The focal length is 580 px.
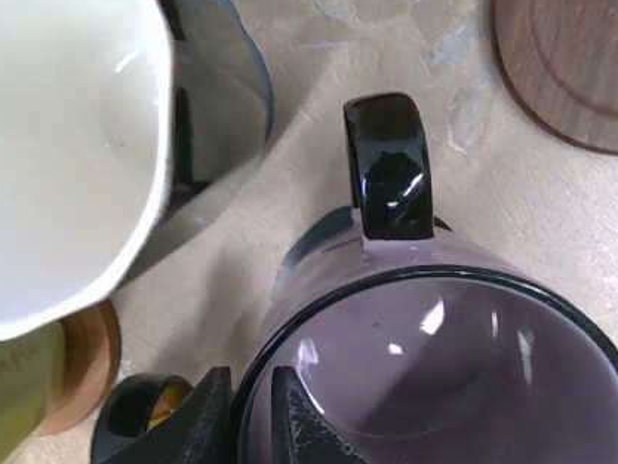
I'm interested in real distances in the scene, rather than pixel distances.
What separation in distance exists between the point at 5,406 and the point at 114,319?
6.3 centimetres

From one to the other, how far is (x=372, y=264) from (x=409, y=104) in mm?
35

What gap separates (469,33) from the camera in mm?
191

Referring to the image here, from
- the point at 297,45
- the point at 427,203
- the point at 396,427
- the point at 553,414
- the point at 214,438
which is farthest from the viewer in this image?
the point at 297,45

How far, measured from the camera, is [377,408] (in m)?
0.18

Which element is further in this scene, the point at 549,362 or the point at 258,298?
the point at 258,298

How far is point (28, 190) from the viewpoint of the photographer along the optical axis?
12.8 centimetres

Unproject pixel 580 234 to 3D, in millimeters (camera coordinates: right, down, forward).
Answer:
(91, 1, 197)

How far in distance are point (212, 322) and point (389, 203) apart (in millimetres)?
122

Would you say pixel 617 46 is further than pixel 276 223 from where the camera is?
No

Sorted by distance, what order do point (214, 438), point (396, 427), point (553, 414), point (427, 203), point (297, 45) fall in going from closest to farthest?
point (214, 438) → point (427, 203) → point (553, 414) → point (396, 427) → point (297, 45)

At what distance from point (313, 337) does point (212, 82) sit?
92 millimetres

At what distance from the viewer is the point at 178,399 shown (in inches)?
6.70

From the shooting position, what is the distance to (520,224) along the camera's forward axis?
199mm

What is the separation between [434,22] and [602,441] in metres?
0.13

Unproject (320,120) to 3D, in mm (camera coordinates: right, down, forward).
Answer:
(4, -38, 202)

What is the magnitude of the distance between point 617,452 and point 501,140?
0.10 meters

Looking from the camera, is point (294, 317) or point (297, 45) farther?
point (297, 45)

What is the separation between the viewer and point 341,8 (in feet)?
0.64

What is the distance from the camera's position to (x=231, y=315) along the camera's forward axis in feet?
0.72

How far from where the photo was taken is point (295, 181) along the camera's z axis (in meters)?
0.21

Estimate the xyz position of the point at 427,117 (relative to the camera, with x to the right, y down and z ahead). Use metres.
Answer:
(0.039, -0.037, 0.197)

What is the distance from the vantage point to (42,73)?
0.15 metres
